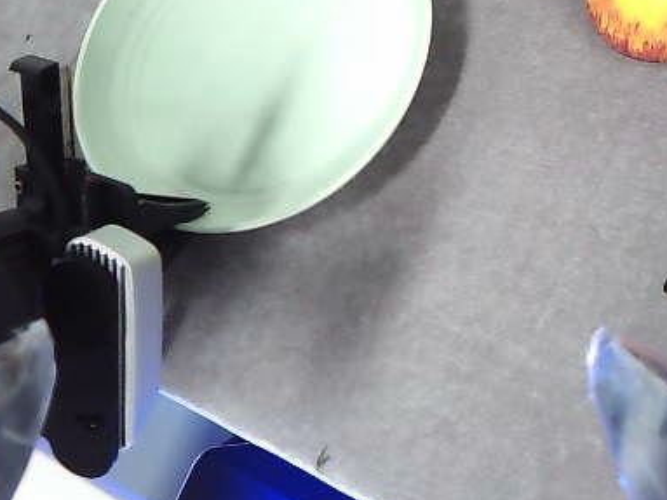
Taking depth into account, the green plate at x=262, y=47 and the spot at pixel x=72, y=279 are 20.4 cm apart.
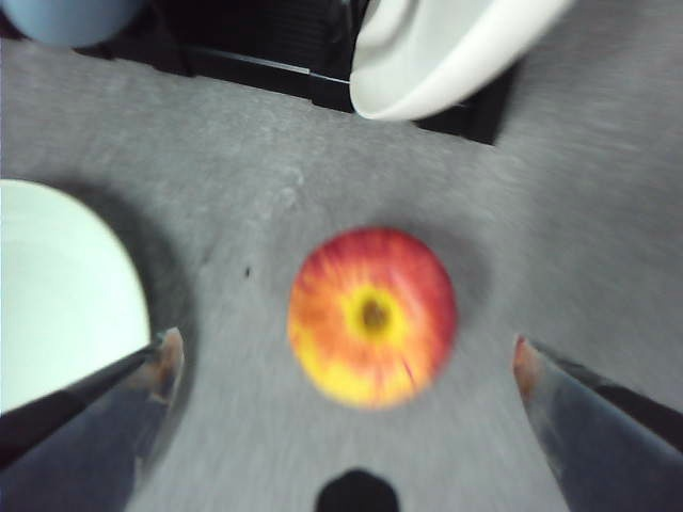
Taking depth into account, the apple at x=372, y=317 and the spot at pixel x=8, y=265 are 21.9 cm apart.
